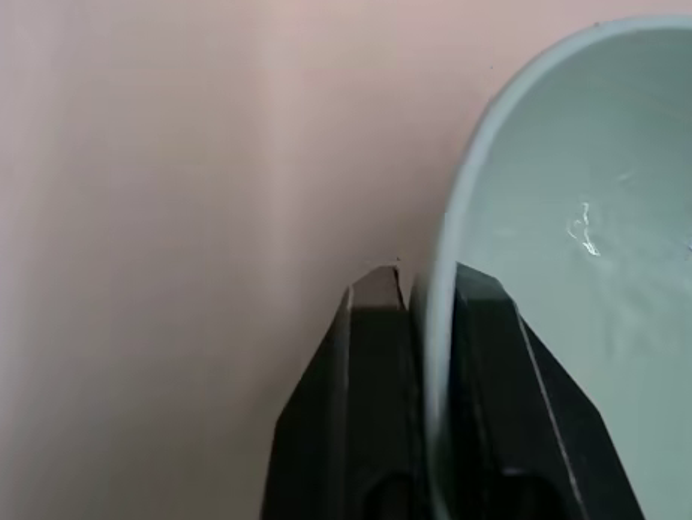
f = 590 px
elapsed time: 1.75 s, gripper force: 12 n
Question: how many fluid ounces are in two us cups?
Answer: there are 16 us fluid ounces in two us cups.

Question: What's the z-distance of the spot at <276, 78> from the camera? Round it.
Answer: 18 cm

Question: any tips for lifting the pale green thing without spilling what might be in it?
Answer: grip the rim firmly, keep it level

Question: what is distance of the bowl near <637, 313> to the camera
Round it.
Answer: 13 cm

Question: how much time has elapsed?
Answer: 1.75 s have elapsed.

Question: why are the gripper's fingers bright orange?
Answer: they're actually black, not bright orange.

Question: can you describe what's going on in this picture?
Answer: a black two-fingered gripper has its jaws on either side of the rim of a pale green, rounded container that looks like a bowl. the background is a plain, pinkish-beige surface with soft shading. the container runs off the right side of the view.

